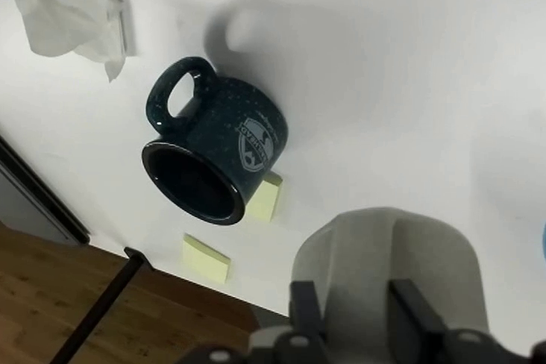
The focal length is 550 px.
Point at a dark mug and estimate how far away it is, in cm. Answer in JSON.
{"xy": [209, 160], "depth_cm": 43.8}
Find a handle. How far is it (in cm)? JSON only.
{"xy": [192, 66], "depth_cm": 45.2}
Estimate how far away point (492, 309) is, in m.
0.579
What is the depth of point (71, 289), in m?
2.606
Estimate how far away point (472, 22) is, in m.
0.333
